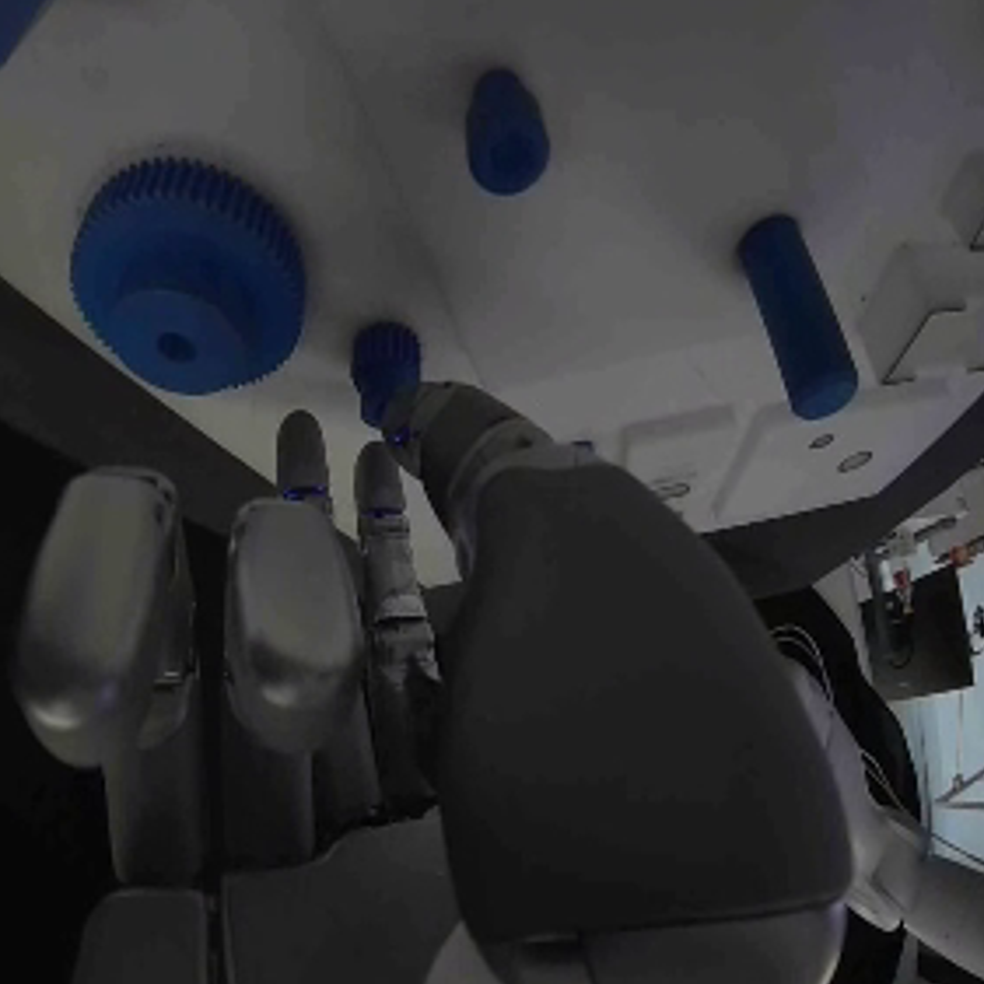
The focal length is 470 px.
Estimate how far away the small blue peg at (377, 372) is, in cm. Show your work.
True span ≈ 1.9 cm
Opposite edges: (351, 372), (418, 372)
Span in the image = 418 − 351 = 67 px
Depth = focal length × true span ÷ span in the image = 470 × 1.9 ÷ 67 = 13.3 cm
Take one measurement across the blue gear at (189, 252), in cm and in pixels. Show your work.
True span ≈ 5.1 cm
Opposite edges: (189, 159), (189, 393)
Span in the image = 393 − 159 = 234 px
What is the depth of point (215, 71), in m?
0.07
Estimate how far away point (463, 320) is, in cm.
11.6
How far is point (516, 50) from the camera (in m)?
0.06
